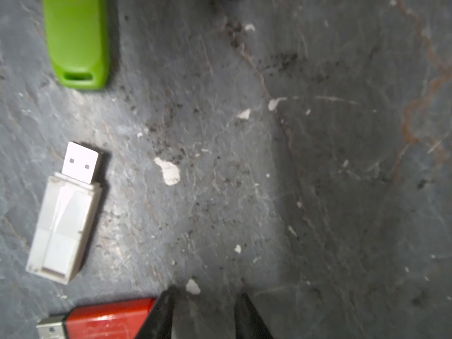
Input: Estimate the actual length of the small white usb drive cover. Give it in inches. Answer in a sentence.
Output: I make the small white usb drive cover about 2.1 in.
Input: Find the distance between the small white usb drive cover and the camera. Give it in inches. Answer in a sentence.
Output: Its depth is about 3.2 in.
